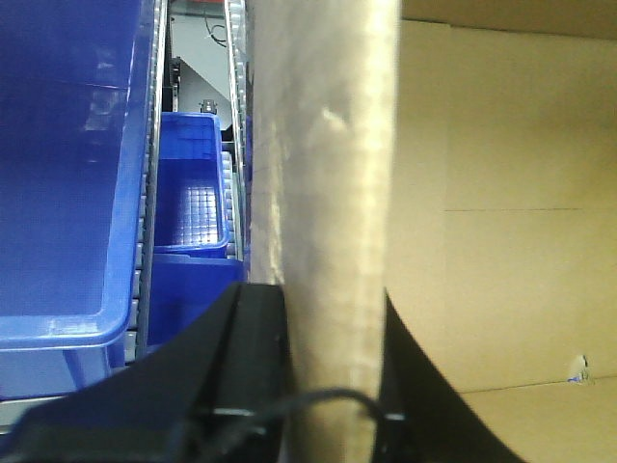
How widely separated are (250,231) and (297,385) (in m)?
0.132

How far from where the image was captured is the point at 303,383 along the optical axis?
0.084m

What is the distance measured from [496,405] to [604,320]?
0.112 metres

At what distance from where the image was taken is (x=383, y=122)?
0.222 ft

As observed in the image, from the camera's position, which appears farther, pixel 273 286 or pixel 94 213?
pixel 94 213

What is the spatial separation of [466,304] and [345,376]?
0.296 m

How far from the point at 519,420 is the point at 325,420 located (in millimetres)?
301

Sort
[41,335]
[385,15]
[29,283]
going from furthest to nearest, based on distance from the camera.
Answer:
1. [29,283]
2. [41,335]
3. [385,15]

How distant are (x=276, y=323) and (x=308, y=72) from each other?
0.050 meters

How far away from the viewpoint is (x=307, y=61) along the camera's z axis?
0.302 ft

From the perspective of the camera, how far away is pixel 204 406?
0.068 metres

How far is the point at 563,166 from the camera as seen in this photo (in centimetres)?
35.5

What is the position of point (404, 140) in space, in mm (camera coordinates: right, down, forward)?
(75, -48, 330)

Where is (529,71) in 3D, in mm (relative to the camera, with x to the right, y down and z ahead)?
(165, -98, 339)

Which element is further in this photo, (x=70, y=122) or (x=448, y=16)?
(x=70, y=122)

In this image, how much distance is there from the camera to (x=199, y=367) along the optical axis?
0.076 meters

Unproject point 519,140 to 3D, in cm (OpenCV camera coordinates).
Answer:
(16.1, -5.1, 34.7)

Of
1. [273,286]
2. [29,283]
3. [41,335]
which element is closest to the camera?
[273,286]

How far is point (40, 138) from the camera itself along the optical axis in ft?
1.979

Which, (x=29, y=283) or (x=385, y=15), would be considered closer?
(x=385, y=15)

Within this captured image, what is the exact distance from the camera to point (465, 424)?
0.225 ft

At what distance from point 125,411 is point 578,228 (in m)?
0.378

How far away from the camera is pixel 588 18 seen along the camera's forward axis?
0.321 meters
